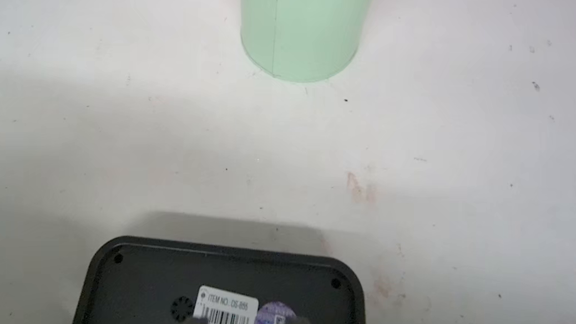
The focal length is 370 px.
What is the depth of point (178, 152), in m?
0.28
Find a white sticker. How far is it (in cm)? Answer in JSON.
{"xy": [227, 309], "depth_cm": 19.4}
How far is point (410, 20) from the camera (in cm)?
34.6
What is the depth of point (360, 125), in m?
0.29
